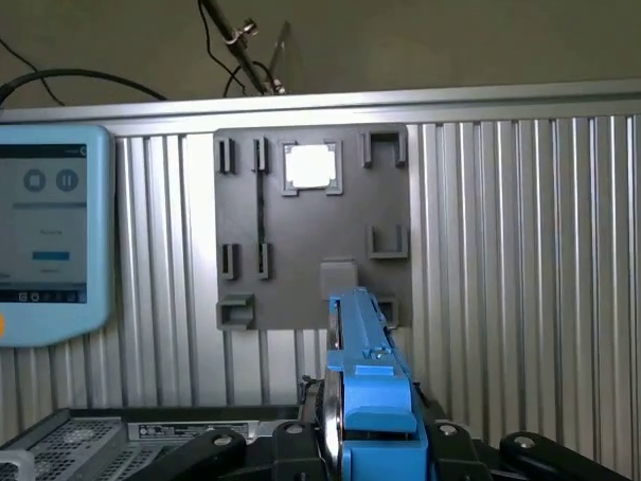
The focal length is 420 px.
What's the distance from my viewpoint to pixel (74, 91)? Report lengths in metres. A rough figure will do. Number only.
1.33

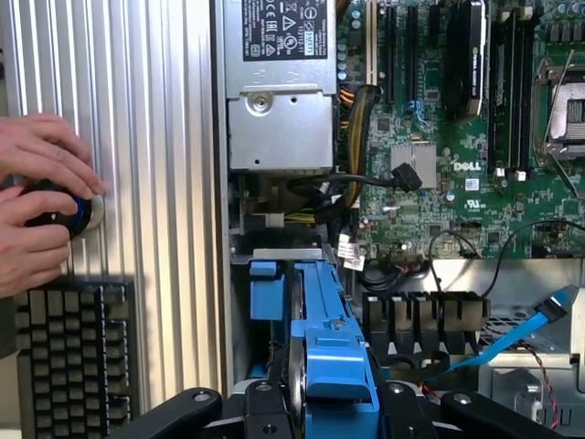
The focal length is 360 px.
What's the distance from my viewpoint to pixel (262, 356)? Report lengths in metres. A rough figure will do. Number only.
0.29

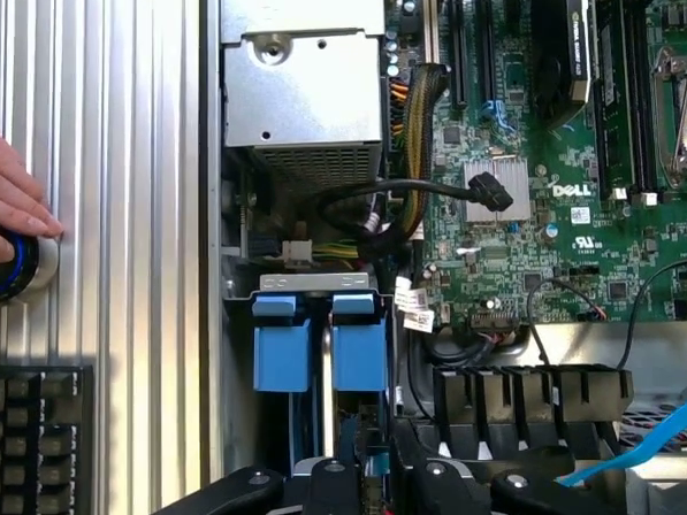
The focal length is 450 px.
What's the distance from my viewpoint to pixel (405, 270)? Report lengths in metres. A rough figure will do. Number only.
0.27

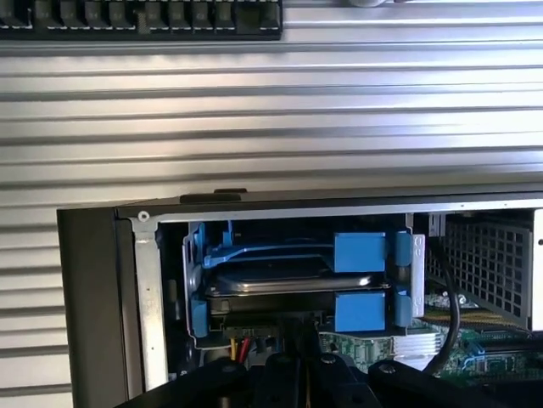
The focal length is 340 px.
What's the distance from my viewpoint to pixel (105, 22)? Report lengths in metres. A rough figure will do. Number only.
0.28

